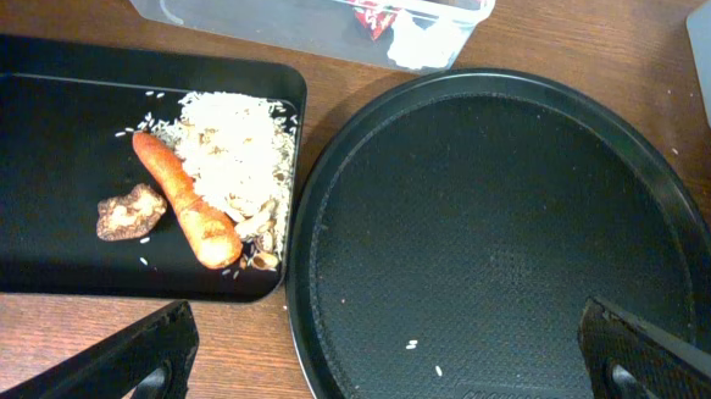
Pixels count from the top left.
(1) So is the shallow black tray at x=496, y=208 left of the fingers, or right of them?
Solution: Right, judging by the image.
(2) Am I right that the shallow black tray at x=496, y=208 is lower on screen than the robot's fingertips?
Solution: No.
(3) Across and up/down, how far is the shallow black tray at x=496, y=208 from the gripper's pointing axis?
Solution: Move 0.092 m to the right and 0.100 m down.
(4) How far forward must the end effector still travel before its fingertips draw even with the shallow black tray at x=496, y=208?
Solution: 0.227 m.
